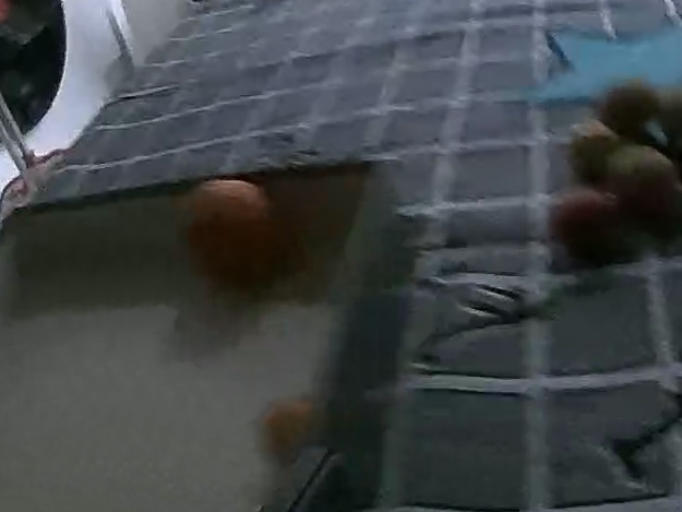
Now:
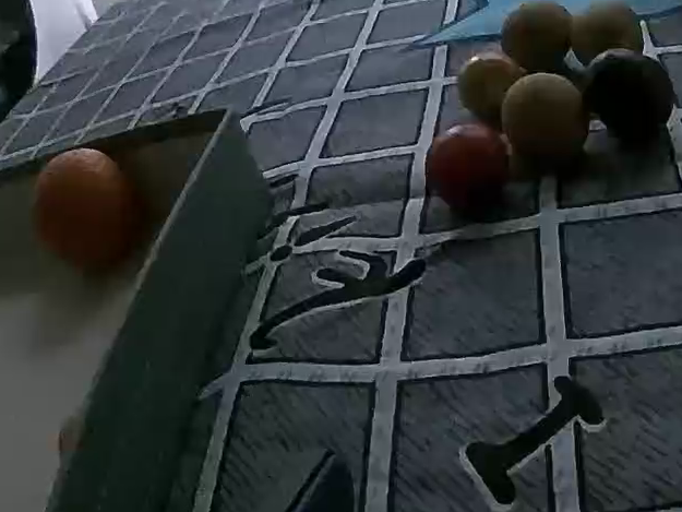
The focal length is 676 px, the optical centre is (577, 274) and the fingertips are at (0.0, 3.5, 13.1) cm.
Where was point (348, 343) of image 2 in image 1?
[499, 361]
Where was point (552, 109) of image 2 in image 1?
[652, 179]
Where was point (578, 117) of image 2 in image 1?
[673, 188]
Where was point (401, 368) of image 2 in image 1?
[546, 382]
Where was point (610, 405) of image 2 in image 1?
out of view
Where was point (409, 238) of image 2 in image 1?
[539, 278]
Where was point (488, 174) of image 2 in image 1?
[604, 230]
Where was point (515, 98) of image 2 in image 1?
[622, 168]
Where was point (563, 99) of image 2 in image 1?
[661, 172]
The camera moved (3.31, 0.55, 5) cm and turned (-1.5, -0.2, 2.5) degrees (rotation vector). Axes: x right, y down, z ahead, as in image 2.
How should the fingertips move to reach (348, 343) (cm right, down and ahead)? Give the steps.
Same point in image 1: (499, 361)
Lens distortion: small
Corrected for the turn = (499, 361) rotated by (1.5, 0.2, -2.5) degrees = (505, 346)
Shift in x = 505 - 348 = 157 px
Pixels from centre = 505 - 577 = -72 px
Depth = (focal length * move right - pixels from centre * move ahead) / shift = (676 * 3.31 - (-72) * 5) / 157 = (2237.56 - (-360)) / 157 = 2597.56 / 157 = 16.5 cm
Right of the camera ~ -5.9 cm
Down from the camera ~ 1.8 cm
From the fingertips = (right, down, depth) - fingertips = (-5.9, 1.8, 16.5) - (0.0, 3.5, 13.1) = (-5.9, -1.7, 3.4) cm
Would the fingertips close on that exact spot? no
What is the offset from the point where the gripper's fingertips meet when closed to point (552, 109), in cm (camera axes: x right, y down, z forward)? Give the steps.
Same point in image 1: (652, 179)
Lens distortion: small
Corrected for the turn = (652, 179) rotated by (1.5, 0.2, -2.5) degrees = (650, 158)
Shift in x = 650 - 552 = 98 px
Pixels from centre = 650 - 577 = 73 px
Depth = (focal length * move right - pixels from centre * move ahead) / shift = (676 * 3.31 - 73 * 5) / 98 = (2237.56 - 365) / 98 = 1872.56 / 98 = 19.1 cm
Right of the camera = (x - centre x) * depth / focal length = (552 - 577) * 19.1 / 676 = -0.7 cm
Down from the camera = (y - centre y) * depth / focal length = (109 - 274) * 19.1 / 676 = -4.7 cm
From the fingertips = (right, down, depth) - fingertips = (-0.7, -4.7, 19.1) - (0.0, 3.5, 13.1) = (-0.7, -8.2, 6.0) cm
Would the fingertips close on that exact spot? no
